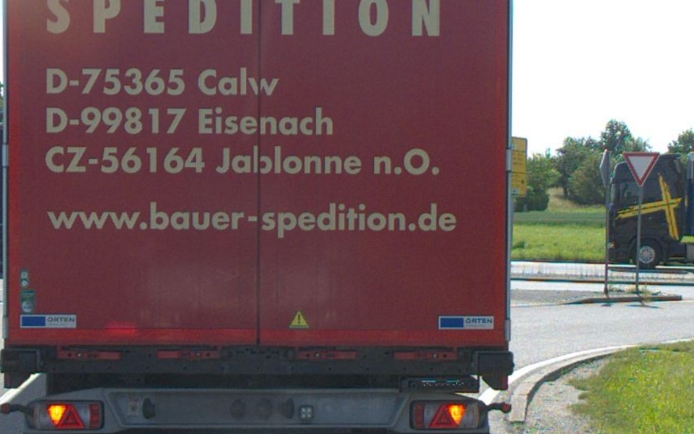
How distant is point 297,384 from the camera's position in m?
8.64

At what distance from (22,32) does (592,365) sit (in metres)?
10.7

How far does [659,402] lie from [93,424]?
740 centimetres

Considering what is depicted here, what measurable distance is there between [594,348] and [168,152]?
12406 mm

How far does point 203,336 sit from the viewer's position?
6415 mm

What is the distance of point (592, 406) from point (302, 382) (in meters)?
3.92

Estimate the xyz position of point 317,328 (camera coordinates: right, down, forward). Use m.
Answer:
(-0.15, 0.53, 6.47)

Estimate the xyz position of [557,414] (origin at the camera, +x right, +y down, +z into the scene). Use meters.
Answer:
(1.82, 1.63, 11.45)

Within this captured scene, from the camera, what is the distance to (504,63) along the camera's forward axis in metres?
6.56

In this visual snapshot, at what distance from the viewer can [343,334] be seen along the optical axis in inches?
256

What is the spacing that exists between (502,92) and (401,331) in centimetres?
124

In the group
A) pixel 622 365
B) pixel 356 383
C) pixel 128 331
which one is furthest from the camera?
pixel 622 365

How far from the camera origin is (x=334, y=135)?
21.5 ft

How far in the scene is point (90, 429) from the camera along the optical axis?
6.56 meters

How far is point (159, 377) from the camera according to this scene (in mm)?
6882

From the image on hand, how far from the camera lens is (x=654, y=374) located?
14726mm

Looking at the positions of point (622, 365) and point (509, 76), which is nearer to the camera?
point (509, 76)

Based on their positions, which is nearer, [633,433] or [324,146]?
[324,146]

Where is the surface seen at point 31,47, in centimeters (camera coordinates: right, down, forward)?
(-155, -79, 630)

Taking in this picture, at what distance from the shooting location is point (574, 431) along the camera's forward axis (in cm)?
1058

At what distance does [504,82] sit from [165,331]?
2055 millimetres

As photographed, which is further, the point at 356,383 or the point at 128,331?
the point at 356,383

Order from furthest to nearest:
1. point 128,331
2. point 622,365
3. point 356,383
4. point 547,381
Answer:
point 622,365
point 547,381
point 356,383
point 128,331
